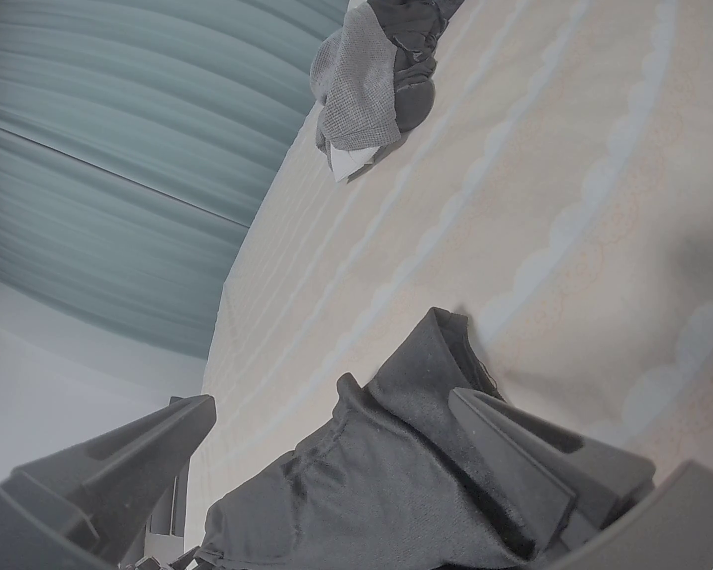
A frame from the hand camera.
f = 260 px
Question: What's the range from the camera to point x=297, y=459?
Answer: 0.21 meters

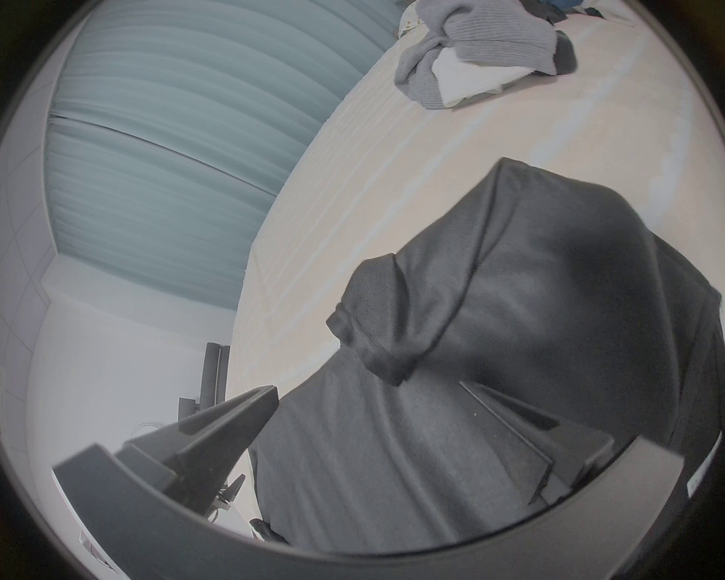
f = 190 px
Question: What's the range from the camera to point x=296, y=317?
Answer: 0.29 meters

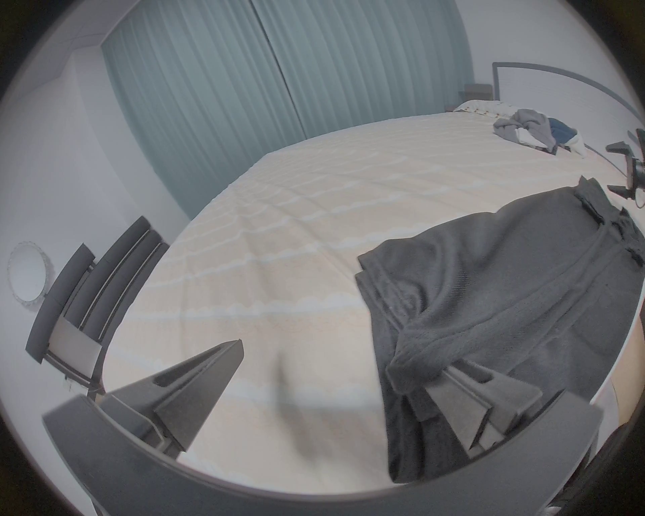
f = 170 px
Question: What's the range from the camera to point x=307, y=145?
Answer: 0.81 meters

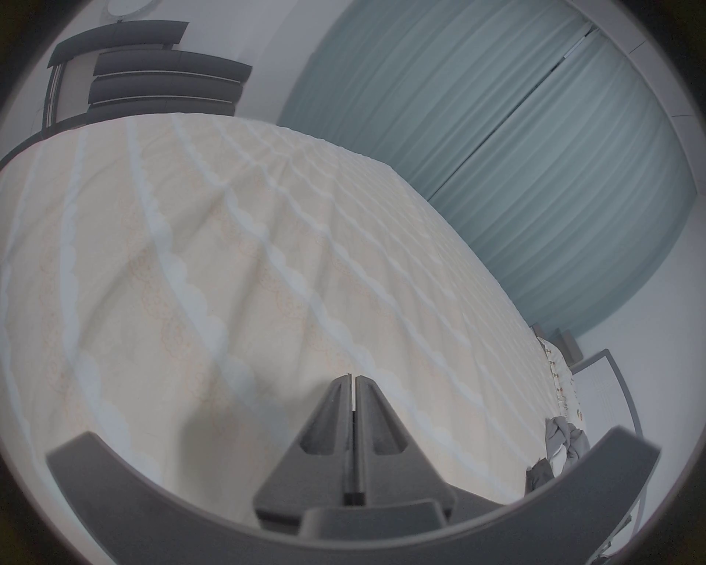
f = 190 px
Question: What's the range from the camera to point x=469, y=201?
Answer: 1.07 meters

